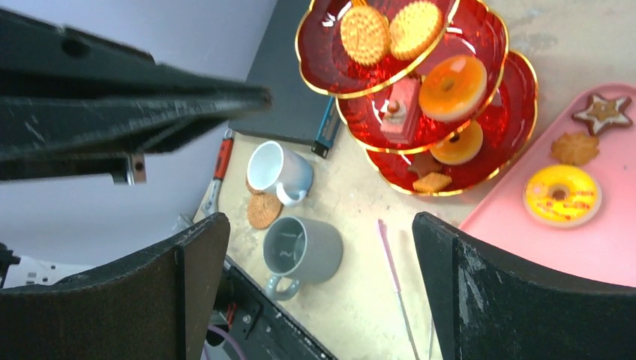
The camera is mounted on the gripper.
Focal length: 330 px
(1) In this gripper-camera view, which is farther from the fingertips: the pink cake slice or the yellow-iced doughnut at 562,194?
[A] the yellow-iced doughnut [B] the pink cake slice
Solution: [A] the yellow-iced doughnut
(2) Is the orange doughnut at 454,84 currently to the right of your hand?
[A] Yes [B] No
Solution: [A] Yes
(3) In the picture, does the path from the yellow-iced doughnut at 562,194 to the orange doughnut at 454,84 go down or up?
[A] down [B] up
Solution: [B] up
